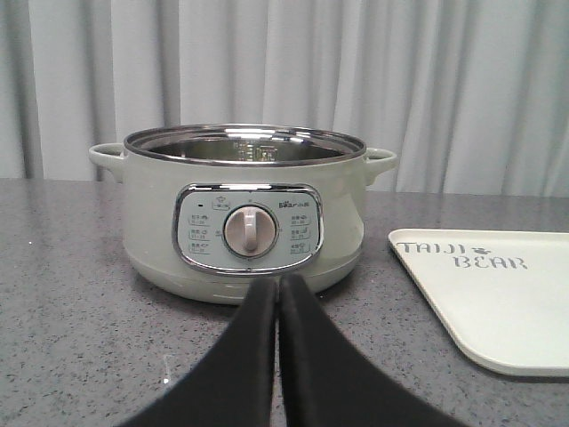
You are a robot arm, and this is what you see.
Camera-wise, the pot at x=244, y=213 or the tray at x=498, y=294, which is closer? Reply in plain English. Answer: Of the pot at x=244, y=213 and the tray at x=498, y=294, the shallower in depth is the pot.
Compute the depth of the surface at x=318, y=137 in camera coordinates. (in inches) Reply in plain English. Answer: Seen from the camera, the surface at x=318, y=137 lies at a depth of 20.7 inches.
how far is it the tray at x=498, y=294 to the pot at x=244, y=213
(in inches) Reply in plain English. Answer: Going straight from the tray at x=498, y=294 to the pot at x=244, y=213 covers 10.4 inches.
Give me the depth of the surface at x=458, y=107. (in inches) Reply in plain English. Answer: From the viewpoint of this photo, the surface at x=458, y=107 is 30.2 inches away.
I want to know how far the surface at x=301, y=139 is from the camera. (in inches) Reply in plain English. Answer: The surface at x=301, y=139 lies at roughly 21.1 inches from the camera.
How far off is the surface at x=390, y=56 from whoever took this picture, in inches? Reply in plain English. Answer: The distance from the camera to the surface at x=390, y=56 is 29.7 inches.
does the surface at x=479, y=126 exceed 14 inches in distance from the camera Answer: Yep
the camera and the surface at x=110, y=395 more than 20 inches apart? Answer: Nope
